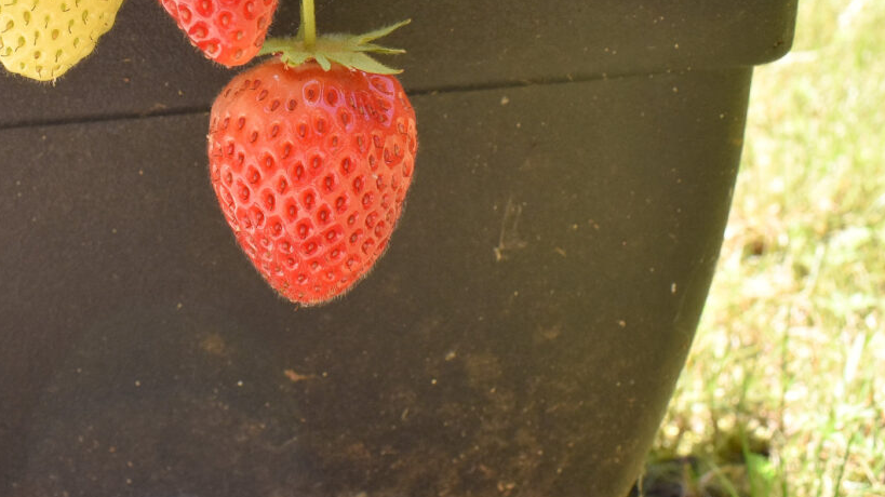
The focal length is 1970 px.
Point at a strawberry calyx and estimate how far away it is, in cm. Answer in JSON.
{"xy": [337, 51], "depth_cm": 29.6}
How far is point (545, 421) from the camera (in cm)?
36.7
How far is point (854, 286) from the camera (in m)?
0.53
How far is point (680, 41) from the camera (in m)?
0.34
